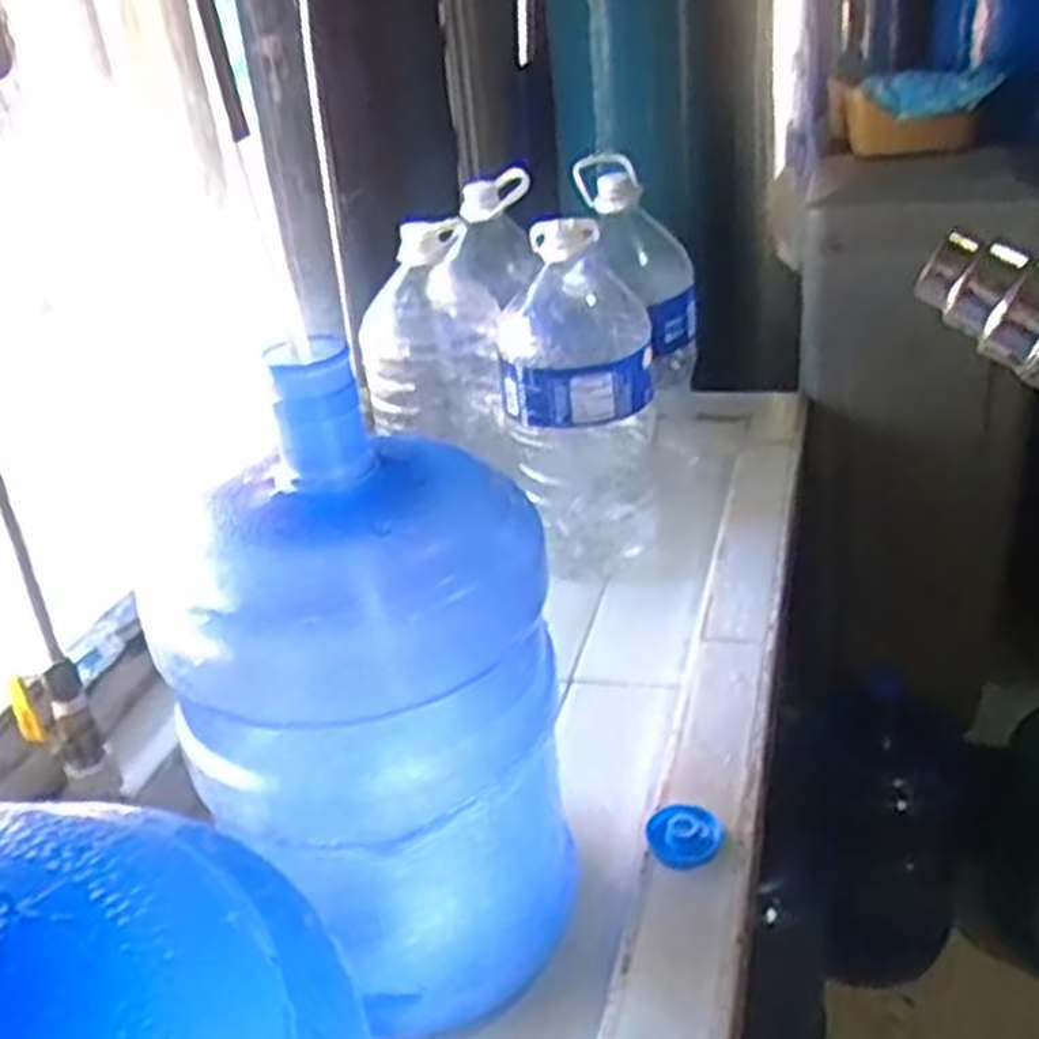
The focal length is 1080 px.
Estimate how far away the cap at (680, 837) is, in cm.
81.8
